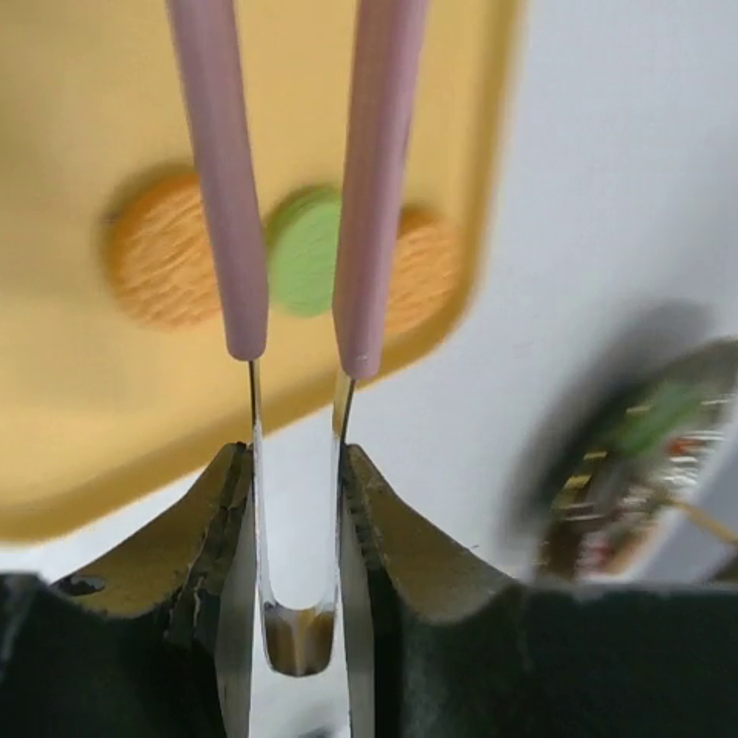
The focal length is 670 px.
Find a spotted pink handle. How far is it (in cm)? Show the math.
Position in the image: (377, 214)
Endpoints: (343, 183), (402, 191)
Apparent size = sqrt((402 - 343)**2 + (191 - 183)**2) = 60 px
Physical size ~ 1.1 cm
Distance from the camera = focal length * physical size / apparent size = 670 * 1.1 / 60 = 12.3 cm
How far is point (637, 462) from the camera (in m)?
0.438
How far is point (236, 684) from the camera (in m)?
0.110
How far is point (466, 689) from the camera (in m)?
0.049
